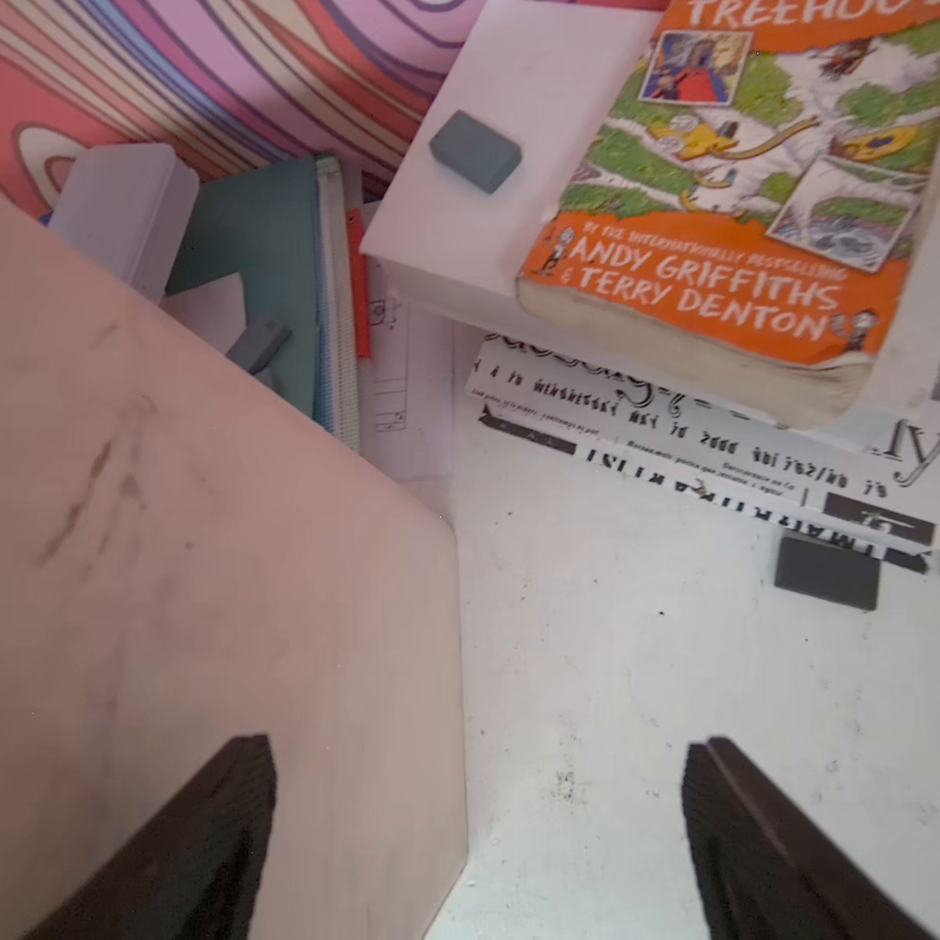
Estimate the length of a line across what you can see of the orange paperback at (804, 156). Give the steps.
Real span ≈ 12.4 cm
Endpoints: (618, 96), (925, 195)
Span in pixels = sqrt((925 - 618)^2 + (195 - 96)^2) = 323 px
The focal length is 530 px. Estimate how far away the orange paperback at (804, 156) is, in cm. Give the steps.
Depth = focal length * real span / span in pixels = 530 * 12.4 / 323 = 20.3 cm
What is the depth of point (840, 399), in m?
0.176
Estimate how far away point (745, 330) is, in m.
0.184
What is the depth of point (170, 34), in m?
0.319
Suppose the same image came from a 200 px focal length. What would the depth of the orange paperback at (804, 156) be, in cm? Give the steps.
Depth = focal length * real span / span in pixels = 200 * 12.4 / 323 = 7.7 cm
